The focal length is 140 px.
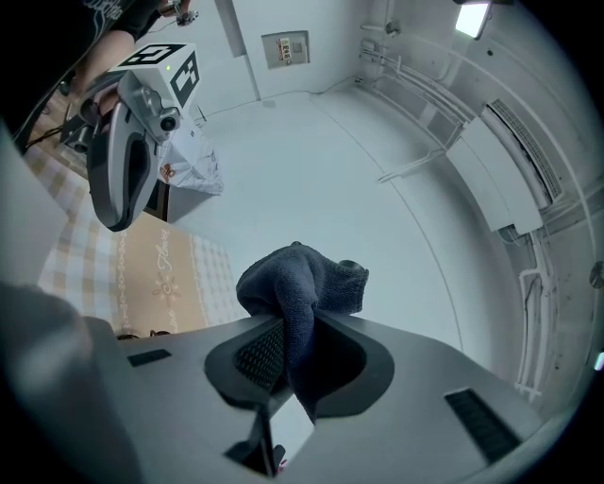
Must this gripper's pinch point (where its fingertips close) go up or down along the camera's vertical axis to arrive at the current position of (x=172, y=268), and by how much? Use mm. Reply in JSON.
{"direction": "down", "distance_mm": 51}

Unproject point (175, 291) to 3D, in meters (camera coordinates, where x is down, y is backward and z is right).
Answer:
(0.180, -0.395, -0.444)

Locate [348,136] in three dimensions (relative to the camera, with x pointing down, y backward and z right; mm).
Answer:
(-1074, -1244, 498)

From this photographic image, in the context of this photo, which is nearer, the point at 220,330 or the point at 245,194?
the point at 220,330

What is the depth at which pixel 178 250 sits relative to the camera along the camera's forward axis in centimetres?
48.7

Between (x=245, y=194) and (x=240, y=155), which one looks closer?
(x=245, y=194)

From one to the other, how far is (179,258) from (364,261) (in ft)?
3.324

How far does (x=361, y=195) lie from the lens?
3.414 feet

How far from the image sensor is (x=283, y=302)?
0.096 meters

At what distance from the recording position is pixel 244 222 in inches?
40.66

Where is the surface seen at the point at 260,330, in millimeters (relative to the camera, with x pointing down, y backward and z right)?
(51, -73, -23)

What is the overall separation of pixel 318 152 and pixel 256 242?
0.976 m

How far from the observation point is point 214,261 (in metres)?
0.737

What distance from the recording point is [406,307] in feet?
2.582

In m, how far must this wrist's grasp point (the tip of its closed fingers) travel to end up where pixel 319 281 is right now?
0.031

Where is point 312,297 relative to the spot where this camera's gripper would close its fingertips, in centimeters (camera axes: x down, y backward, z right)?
(-1.3, 1.0, 1.6)

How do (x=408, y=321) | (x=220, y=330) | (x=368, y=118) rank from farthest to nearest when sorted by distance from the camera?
1. (x=368, y=118)
2. (x=408, y=321)
3. (x=220, y=330)

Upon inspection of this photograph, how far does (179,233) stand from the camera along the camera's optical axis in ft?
1.712

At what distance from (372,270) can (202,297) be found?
96.7 centimetres

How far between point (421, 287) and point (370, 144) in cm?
137.4

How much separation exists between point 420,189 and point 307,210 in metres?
1.069

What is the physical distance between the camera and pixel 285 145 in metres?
1.250

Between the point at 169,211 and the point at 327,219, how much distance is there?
153.0 cm

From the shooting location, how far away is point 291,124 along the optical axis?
135.6 cm

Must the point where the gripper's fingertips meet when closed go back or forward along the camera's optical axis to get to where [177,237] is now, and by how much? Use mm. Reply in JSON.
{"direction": "forward", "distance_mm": 398}

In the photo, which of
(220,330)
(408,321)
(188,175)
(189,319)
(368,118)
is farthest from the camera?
(368,118)

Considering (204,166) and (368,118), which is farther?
(368,118)
